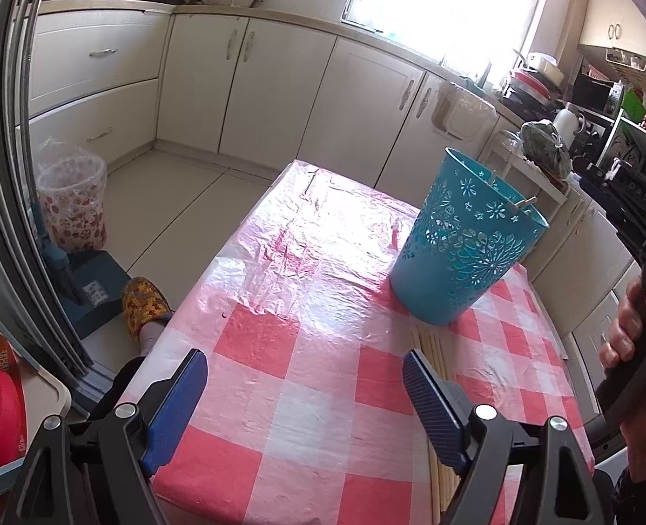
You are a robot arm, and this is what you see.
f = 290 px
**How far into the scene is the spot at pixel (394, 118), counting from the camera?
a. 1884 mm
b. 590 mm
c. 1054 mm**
c

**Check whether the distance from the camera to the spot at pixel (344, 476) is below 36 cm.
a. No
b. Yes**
b

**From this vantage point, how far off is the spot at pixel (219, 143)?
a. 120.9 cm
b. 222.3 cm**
a

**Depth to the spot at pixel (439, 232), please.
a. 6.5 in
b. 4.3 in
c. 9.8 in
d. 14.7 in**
c

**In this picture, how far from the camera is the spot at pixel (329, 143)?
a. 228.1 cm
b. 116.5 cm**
b

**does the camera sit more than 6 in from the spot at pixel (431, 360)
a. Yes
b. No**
a

